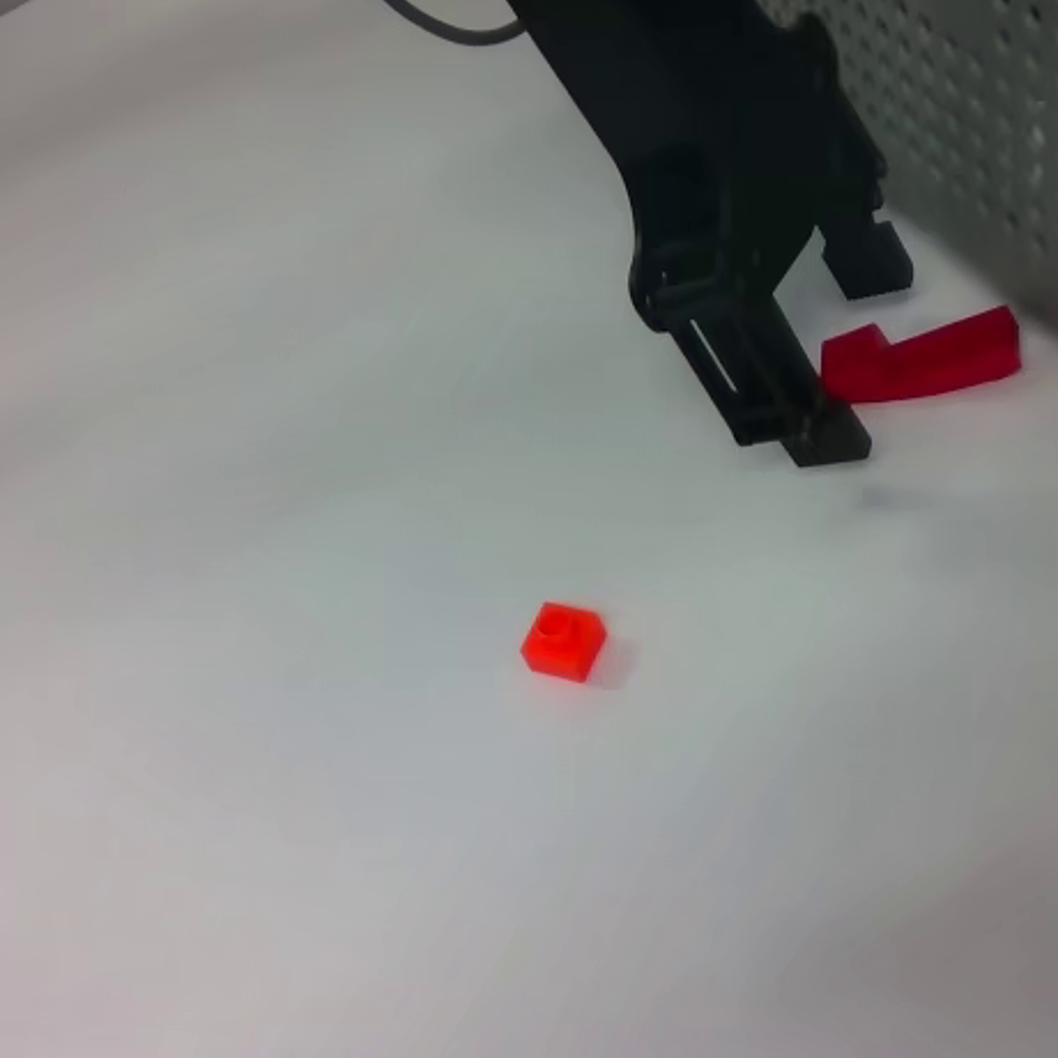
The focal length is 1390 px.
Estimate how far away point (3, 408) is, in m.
0.497
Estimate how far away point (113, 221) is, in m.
0.549
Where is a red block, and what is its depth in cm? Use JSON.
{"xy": [564, 642], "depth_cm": 34.4}
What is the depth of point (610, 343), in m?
0.419
